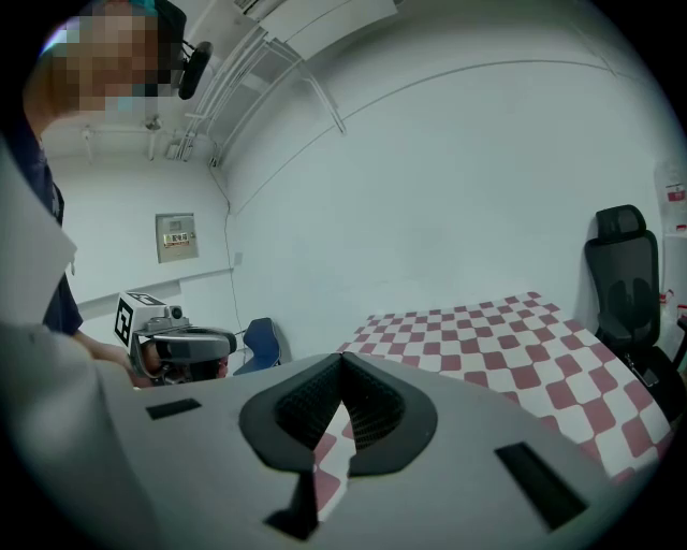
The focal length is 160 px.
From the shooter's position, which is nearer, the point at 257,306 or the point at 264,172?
the point at 264,172

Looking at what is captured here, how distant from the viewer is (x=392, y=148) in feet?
2.55

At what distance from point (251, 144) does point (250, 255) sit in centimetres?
124.5

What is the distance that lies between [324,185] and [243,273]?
1.47 meters

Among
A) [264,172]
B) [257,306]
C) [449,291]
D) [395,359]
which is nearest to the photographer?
[395,359]

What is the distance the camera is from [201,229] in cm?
149.1

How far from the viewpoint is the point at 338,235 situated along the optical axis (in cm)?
105.7

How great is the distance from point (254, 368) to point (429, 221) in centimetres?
181.6

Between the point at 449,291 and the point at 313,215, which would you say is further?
the point at 313,215

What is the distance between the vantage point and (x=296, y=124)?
1.05 m

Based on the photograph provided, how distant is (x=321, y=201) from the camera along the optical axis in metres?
1.07

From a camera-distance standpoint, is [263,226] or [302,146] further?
[263,226]

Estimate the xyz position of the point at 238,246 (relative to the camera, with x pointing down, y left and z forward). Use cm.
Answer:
(-32.1, 127.4, 176.8)

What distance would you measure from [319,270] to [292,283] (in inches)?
13.16

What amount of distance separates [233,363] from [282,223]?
175.2 centimetres

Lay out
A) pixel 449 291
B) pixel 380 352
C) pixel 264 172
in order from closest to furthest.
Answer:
pixel 380 352 → pixel 449 291 → pixel 264 172

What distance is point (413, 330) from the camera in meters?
0.70

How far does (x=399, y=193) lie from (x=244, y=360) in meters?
2.30

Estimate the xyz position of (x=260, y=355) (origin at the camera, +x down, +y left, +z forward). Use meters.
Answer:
(0.868, 0.873, 1.493)

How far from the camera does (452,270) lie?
756mm

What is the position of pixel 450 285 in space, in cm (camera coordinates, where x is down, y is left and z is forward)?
(6.7, -57.4, 77.5)

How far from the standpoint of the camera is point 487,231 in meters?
0.63

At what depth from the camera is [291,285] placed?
4.525ft
